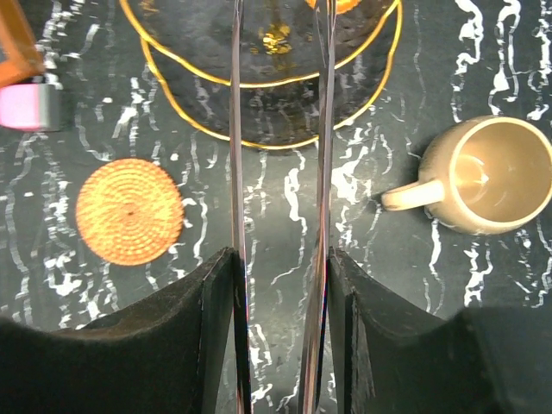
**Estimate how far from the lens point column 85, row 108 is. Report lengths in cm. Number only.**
39.3

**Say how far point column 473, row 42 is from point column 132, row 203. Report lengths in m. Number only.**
0.381

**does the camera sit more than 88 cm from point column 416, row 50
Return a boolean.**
False

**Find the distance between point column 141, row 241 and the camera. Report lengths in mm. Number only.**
383

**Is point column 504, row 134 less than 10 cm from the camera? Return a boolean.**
False

